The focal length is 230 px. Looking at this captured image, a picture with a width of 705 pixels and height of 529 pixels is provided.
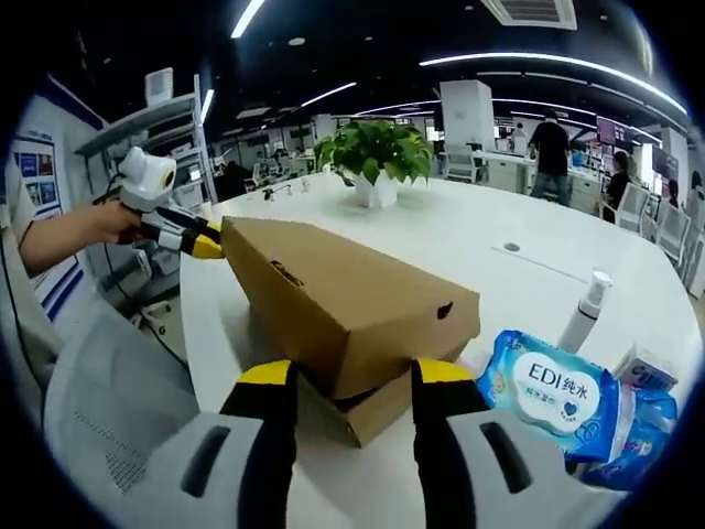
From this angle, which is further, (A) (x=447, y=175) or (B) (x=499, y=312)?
(A) (x=447, y=175)

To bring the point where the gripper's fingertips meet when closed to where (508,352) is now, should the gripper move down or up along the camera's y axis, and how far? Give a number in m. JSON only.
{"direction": "down", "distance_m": 0.034}

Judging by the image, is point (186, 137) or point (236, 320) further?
point (186, 137)

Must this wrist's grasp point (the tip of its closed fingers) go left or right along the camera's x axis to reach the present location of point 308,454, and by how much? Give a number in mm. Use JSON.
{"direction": "left", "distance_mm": 51}

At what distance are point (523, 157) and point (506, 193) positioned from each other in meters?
4.438

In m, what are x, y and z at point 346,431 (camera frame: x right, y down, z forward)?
(-0.006, 0.157, 0.171)

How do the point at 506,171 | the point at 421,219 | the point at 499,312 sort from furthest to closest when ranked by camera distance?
the point at 506,171, the point at 421,219, the point at 499,312

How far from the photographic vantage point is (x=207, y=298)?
1.283ft

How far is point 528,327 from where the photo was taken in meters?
0.234

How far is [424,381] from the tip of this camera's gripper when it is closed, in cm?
4.6

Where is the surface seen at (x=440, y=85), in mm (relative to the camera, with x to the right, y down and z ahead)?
(2130, -4302, 4211)

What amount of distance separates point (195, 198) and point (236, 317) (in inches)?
83.58

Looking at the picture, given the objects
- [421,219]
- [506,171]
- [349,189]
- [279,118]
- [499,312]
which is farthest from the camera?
[279,118]

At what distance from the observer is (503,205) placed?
2.169 ft

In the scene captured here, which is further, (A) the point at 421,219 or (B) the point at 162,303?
(B) the point at 162,303

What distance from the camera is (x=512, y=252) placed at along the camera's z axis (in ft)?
1.312

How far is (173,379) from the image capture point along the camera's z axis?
0.210m

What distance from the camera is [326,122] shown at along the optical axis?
5.985m

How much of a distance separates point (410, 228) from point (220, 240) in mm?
429

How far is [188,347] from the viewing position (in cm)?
27.4

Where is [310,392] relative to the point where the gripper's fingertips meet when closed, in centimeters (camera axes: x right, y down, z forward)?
(-5.7, 8.3, 8.4)

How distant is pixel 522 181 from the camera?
2.411 meters

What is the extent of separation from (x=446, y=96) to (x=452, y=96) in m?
0.147

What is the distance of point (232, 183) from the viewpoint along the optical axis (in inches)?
151.54

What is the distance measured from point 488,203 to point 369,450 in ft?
2.622

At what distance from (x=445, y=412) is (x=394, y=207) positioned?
27.58 inches

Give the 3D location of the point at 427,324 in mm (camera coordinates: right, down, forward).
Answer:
(38, 33, 112)
